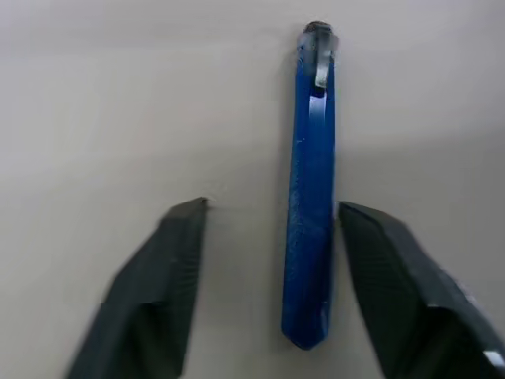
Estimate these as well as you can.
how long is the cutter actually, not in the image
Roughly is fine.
4 in
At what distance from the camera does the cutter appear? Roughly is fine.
4 in
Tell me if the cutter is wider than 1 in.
No
